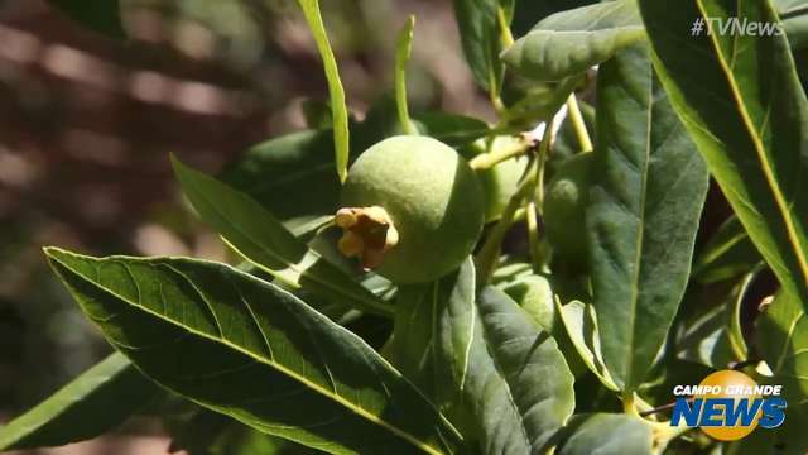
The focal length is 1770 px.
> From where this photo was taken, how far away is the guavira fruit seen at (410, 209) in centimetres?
25.7 centimeters
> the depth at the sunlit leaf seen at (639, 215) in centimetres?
25.7 centimeters
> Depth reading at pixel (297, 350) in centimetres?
24.2 centimeters
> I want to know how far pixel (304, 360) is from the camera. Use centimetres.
24.2 centimeters
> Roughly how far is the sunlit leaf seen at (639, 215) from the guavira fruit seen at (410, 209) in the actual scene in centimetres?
3.3 centimeters
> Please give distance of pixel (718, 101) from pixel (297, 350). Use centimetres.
6.6 centimeters
